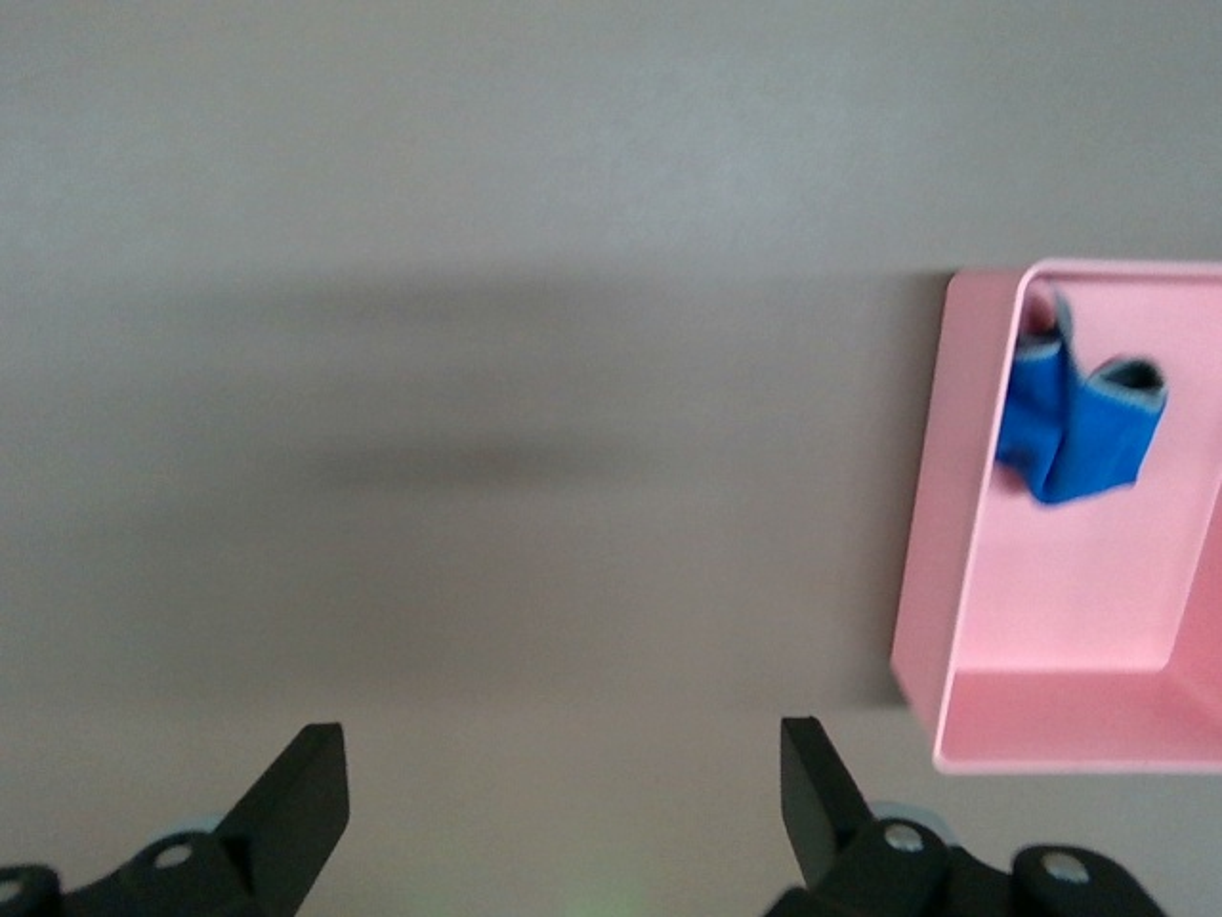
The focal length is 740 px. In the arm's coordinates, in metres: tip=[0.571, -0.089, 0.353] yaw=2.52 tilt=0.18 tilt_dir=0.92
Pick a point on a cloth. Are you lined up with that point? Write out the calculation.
Cloth: at (1081, 430)
Going straight down, the gripper lands at: (596, 396)
Offset right in the picture ~ 0.297 m
Offset up in the picture ~ -0.011 m
Picture right, in the arm's axes = (cos(yaw), sin(yaw)) = (cos(2.52), sin(2.52)) = (-0.813, 0.582)
Picture up, in the arm's axes = (-sin(yaw), cos(yaw)) = (-0.582, -0.813)
Move = offset right * picture right + offset up * picture up = 0.297 * (-0.813, 0.582) + (-0.011) * (-0.582, -0.813) = (-0.235, 0.182) m
Target = tip + move = (0.571, -0.089) + (-0.235, 0.182) = (0.336, 0.093) m
Length of the move = sqrt((-0.235)**2 + 0.182**2) = 0.297 m
Lined up (within 0.02 m)? 0.297 >= 0.02, so no
